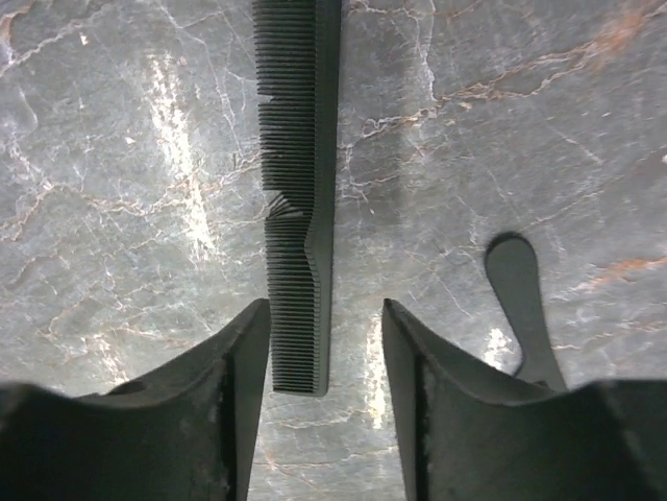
The TCP must translate sideways to align with the comb at pixel 297,31, by 0.8 cm to the left.
The comb at pixel 297,31 sits 12.8 cm from the camera.
